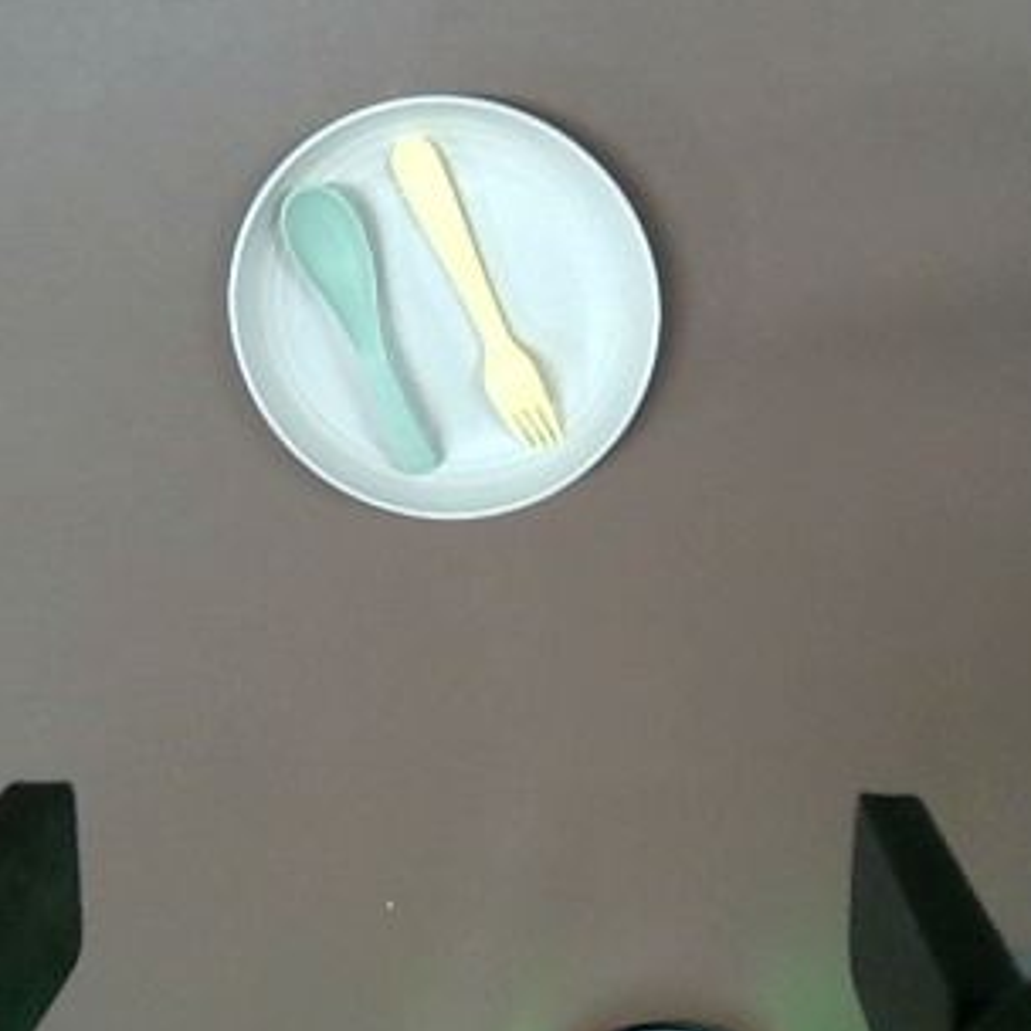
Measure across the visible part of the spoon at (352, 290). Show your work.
Physical size ≈ 14.3 cm
Endpoints: (303, 188), (436, 462)
Apparent size = √((436 − 303)² + (462 − 188)²) = 305 px
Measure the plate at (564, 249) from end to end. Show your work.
Physical size ≈ 20.0 cm
Endpoints: (228, 306), (659, 306)
Apparent size = 659 − 228 = 431 px
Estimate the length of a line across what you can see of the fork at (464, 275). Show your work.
Physical size ≈ 15.6 cm
Endpoints: (404, 141), (542, 447)
Apparent size = √((542 − 404)² + (447 − 141)²) = 336 px
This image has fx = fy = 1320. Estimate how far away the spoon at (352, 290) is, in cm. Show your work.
Distance from the camera = focal length × physical size / apparent size = 1320 × 14.3 / 305 = 61.9 cm
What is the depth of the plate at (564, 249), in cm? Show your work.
Distance from the camera = focal length × physical size / apparent size = 1320 × 20.0 / 431 = 61.3 cm
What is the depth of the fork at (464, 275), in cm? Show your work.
Distance from the camera = focal length × physical size / apparent size = 1320 × 15.6 / 336 = 61.3 cm
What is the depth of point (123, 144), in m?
0.605
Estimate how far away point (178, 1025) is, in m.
0.723
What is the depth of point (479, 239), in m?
0.609
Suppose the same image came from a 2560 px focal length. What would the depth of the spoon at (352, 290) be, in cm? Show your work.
Distance from the camera = focal length × physical size / apparent size = 2560 × 14.3 / 305 = 120.0 cm
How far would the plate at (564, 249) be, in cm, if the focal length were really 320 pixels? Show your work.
Distance from the camera = focal length × physical size / apparent size = 320 × 20.0 / 431 = 14.8 cm
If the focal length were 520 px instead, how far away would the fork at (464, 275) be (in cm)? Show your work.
Distance from the camera = focal length × physical size / apparent size = 520 × 15.6 / 336 = 24.1 cm
